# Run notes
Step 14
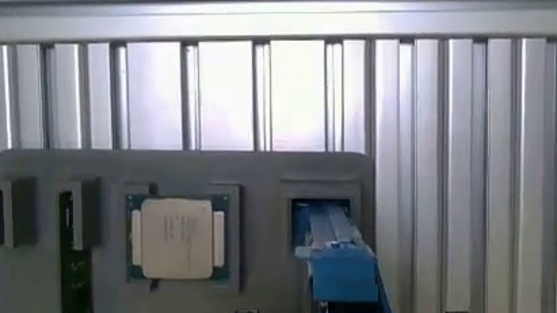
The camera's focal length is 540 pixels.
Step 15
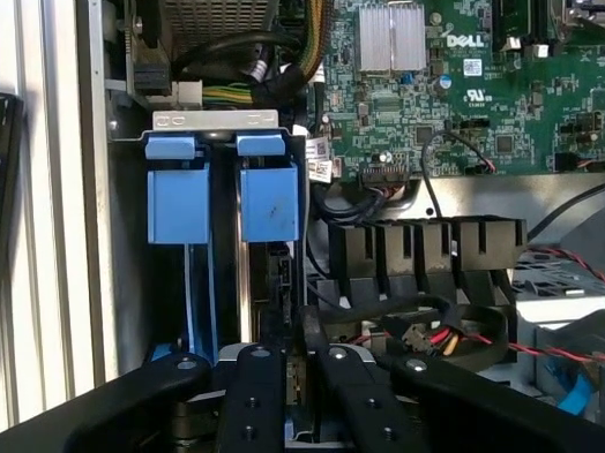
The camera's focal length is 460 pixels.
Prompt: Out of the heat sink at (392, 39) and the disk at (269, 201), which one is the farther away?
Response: the heat sink

